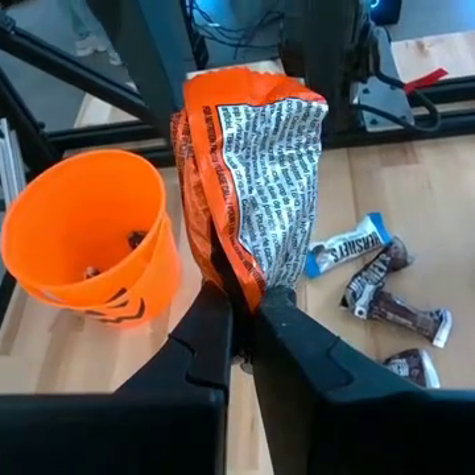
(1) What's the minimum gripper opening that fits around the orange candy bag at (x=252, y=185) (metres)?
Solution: 0.033 metres
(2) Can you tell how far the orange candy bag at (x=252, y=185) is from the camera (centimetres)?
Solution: 9.8 centimetres
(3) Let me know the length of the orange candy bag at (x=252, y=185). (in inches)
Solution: 1.9 inches
